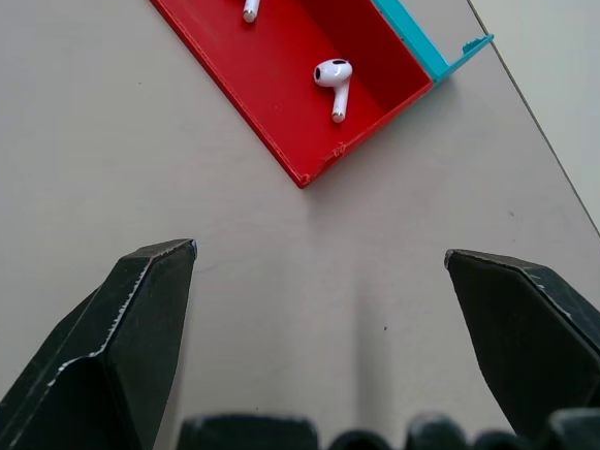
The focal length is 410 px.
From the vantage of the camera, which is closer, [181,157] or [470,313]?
[470,313]

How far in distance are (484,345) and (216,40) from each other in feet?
0.522

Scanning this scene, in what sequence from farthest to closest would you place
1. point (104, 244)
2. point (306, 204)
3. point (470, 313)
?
1. point (306, 204)
2. point (104, 244)
3. point (470, 313)

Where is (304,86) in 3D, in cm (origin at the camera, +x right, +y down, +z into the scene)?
(0.2, -6.4, 18.9)

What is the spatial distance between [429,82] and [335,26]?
0.177ft

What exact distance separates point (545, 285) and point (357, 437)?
0.131 feet

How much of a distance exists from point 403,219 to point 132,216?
0.118 m

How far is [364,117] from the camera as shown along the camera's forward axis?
198mm

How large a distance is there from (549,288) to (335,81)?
5.67 inches

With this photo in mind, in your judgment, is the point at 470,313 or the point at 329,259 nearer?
the point at 470,313

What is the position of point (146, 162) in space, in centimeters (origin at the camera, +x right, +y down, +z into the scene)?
(-5.7, -2.3, 15.0)

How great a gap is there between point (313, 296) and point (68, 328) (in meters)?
0.107

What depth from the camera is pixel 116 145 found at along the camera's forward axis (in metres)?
0.148

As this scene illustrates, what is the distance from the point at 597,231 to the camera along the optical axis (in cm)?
25.8

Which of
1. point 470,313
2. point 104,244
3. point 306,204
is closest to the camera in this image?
point 470,313

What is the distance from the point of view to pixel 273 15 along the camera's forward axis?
195 millimetres

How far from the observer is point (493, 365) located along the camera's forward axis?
82 mm

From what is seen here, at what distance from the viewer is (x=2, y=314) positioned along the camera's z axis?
113 mm

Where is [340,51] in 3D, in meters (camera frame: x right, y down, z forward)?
(0.020, -0.086, 0.203)

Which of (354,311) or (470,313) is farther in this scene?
(354,311)

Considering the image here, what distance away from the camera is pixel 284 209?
0.166 meters

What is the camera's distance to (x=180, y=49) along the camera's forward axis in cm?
17.1

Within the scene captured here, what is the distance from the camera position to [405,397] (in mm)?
160
